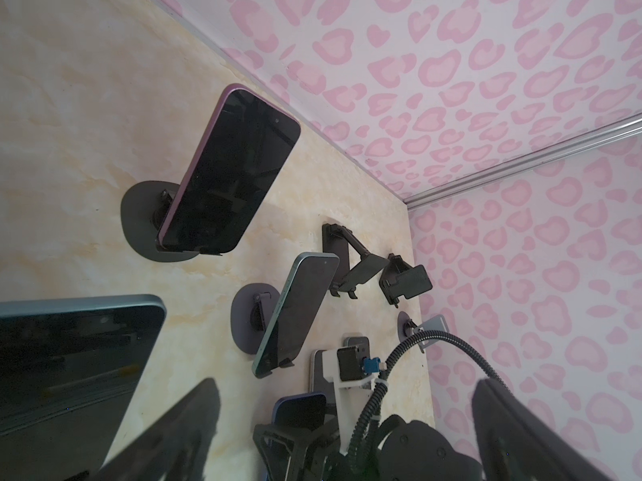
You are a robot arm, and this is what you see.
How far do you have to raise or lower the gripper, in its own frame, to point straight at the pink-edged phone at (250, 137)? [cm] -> 6.0 up
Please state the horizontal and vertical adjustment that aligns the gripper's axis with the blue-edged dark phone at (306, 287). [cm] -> 4.0 to the left, then 9.0 down
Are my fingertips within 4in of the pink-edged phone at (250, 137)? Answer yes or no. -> no
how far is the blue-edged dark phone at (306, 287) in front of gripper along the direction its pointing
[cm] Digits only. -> 18.3
